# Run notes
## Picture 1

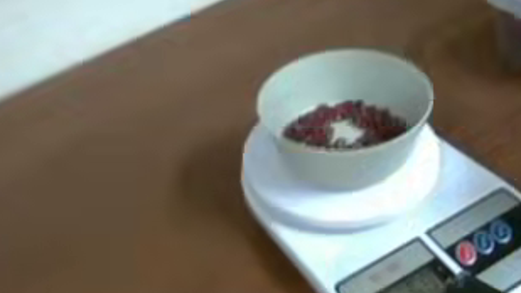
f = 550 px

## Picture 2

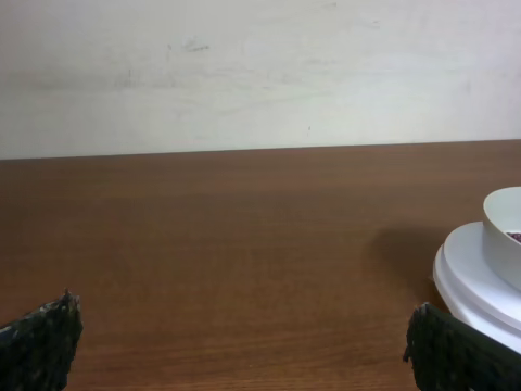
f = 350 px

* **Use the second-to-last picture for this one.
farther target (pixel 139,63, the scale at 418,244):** Pixel 139,63.
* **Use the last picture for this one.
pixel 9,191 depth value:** 0.499m.
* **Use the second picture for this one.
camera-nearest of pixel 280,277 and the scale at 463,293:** The scale at 463,293.
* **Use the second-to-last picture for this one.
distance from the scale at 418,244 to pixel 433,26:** 0.324m.
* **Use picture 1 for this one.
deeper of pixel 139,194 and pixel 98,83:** Pixel 98,83.
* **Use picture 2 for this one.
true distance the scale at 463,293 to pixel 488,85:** 0.466m.
